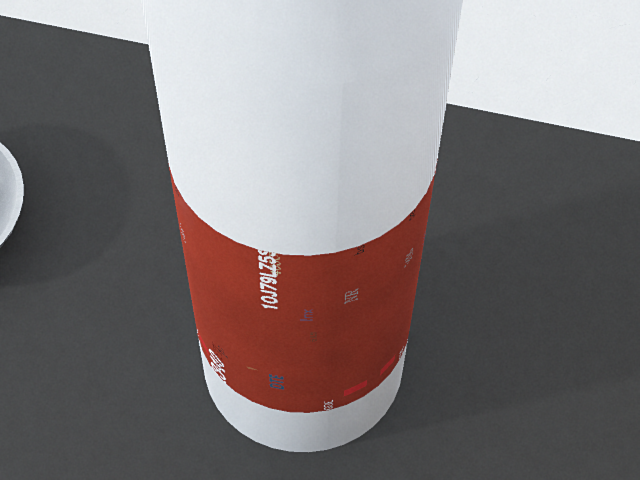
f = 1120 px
**What is the true 3D distance from point (225, 315) to point (227, 265)? [meters] Tell me briefly.**
About 0.036 meters apart.

**Point (67, 171): more than 0.29 meters from the lens or not?**
Yep

**Distance between point (67, 171) and point (203, 308) please
[meters] Tell me briefly.**
Roughly 0.175 meters.

